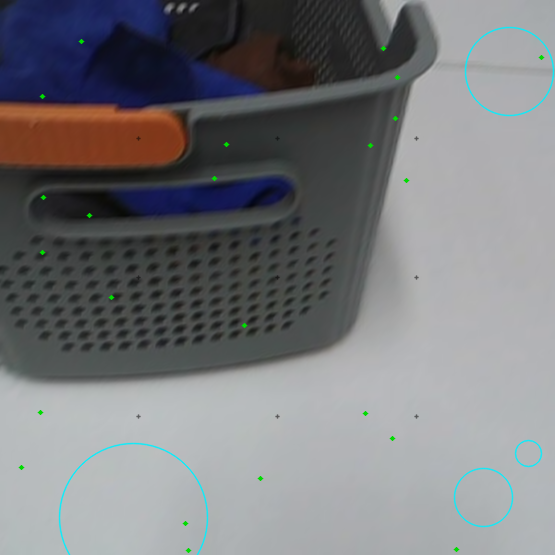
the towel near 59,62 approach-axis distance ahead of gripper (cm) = 42.1
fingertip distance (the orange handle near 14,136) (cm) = 23.0
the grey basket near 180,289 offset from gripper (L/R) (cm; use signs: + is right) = -4.8
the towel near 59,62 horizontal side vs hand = left
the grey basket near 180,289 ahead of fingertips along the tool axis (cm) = 26.9
